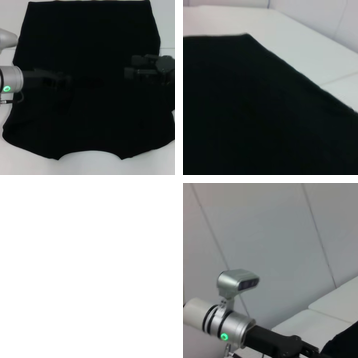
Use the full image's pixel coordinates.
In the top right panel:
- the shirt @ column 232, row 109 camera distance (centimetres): 39.5
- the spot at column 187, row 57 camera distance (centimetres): 50.2
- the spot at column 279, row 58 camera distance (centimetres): 61.7
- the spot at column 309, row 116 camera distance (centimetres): 43.0
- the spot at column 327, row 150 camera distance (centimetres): 36.4
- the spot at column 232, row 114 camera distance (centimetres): 38.4
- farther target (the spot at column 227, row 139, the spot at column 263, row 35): spot at column 263, row 35
